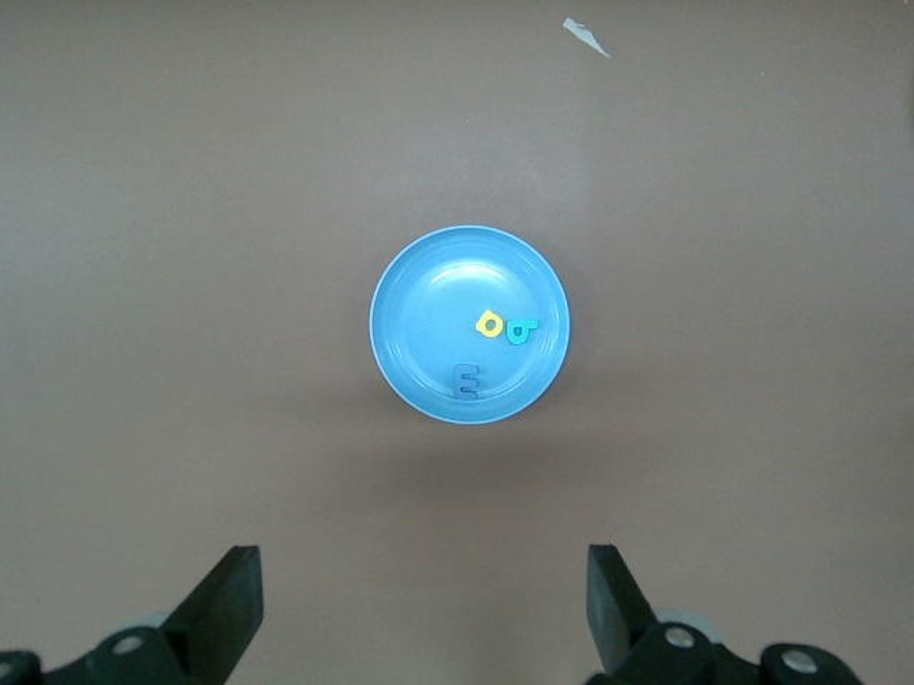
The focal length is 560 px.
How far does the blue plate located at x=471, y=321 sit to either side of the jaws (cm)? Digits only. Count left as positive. -2.0
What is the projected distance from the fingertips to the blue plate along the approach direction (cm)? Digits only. 40.7
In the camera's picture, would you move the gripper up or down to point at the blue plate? up
